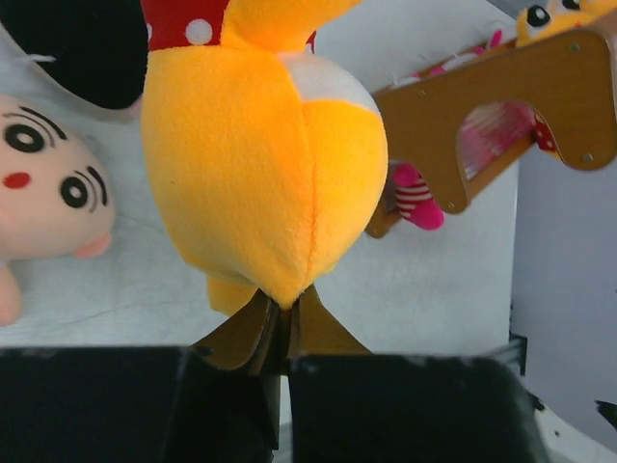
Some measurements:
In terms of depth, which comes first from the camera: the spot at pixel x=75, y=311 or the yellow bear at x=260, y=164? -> yellow bear at x=260, y=164
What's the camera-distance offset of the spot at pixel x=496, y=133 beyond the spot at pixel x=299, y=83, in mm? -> 384
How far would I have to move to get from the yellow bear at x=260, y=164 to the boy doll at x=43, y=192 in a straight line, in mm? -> 215
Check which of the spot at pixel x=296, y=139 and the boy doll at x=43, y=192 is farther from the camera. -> boy doll at x=43, y=192
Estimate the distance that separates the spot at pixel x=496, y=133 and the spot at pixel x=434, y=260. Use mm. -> 251
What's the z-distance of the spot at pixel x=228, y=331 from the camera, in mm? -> 87
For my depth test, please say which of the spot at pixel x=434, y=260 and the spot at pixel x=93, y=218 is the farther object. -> spot at pixel x=434, y=260
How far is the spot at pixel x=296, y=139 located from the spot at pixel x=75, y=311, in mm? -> 336
